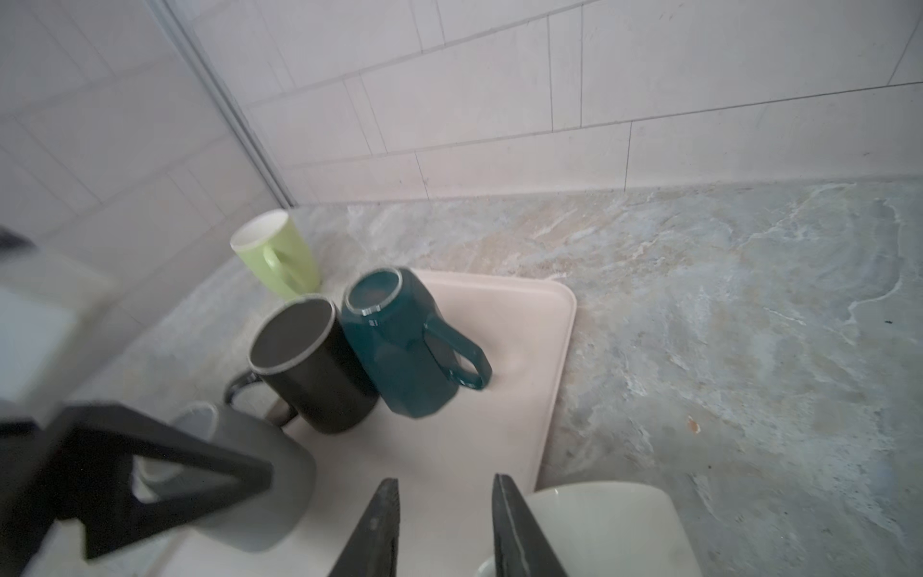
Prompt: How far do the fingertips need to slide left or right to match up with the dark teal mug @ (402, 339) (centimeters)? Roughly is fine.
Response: Approximately 4 cm to the left.

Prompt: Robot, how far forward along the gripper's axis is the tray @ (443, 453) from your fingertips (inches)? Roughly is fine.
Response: Estimated 5 in.

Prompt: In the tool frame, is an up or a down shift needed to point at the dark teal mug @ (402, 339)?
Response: Go down.

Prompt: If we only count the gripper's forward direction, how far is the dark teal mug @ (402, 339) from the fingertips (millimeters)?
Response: I'd say 147 mm.

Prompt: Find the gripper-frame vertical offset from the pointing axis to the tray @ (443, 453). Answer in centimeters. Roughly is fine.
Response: Move 14 cm down.

